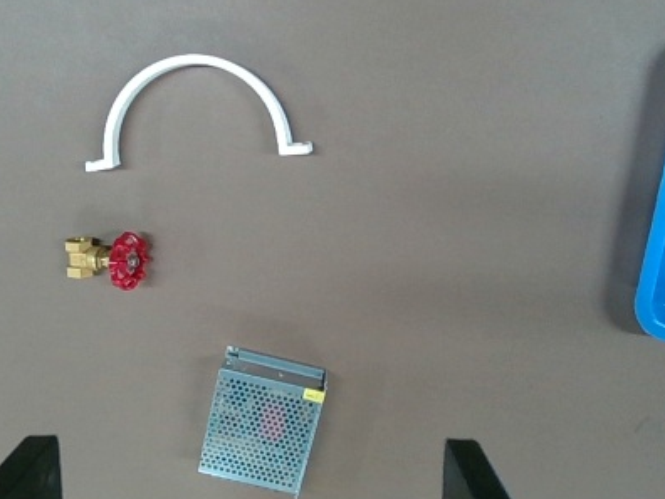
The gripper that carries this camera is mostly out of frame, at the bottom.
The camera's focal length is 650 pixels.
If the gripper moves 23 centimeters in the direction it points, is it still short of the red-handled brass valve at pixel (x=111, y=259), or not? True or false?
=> true
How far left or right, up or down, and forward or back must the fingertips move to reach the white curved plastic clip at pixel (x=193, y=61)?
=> left by 7.4 centimeters / up by 17.0 centimeters / forward by 40.4 centimeters
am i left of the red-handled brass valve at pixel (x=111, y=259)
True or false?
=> false
